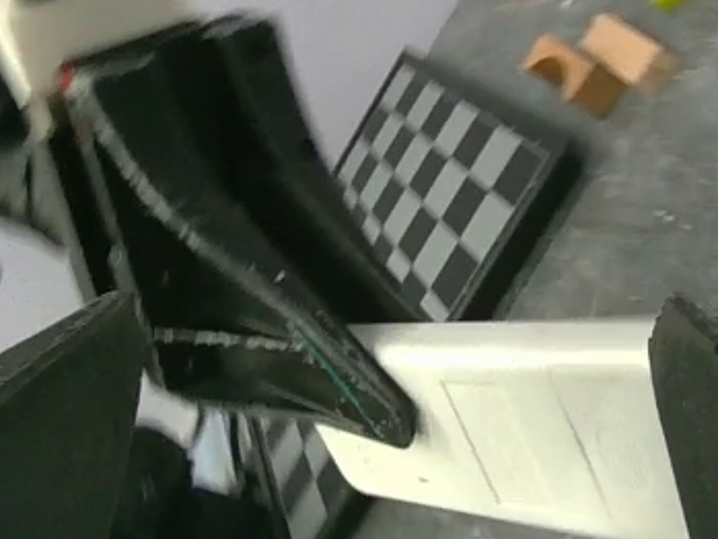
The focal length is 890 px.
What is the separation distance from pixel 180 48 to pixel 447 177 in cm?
35.9

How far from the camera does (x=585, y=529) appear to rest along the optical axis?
0.211 m

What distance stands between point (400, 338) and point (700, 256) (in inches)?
8.49

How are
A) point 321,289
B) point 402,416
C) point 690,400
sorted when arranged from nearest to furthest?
point 690,400 < point 402,416 < point 321,289

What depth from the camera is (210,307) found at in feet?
0.814

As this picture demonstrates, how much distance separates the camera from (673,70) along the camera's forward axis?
45.4 cm

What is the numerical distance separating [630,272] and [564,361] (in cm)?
24.9

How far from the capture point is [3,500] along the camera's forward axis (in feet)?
0.331

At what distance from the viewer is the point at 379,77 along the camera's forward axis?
837mm

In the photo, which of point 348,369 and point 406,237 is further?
point 406,237

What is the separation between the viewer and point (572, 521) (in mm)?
212

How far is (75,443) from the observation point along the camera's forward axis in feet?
0.397

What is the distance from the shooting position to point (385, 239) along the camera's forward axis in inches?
24.83

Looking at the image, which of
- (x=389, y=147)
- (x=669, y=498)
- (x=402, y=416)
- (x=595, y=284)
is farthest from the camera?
(x=389, y=147)

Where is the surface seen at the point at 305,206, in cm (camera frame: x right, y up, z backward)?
(-1.4, 1.8, -24.9)

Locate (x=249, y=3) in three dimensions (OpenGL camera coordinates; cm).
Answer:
(-9.7, 23.9, -78.7)

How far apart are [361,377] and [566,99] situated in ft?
1.168

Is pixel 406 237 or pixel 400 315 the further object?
pixel 406 237

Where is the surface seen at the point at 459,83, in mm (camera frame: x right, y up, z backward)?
(73, 134, -629)

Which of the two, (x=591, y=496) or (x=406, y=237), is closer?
(x=591, y=496)

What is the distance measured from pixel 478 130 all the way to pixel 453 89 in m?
0.072

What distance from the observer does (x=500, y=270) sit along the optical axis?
0.502 metres

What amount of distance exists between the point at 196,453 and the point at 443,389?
0.605 meters
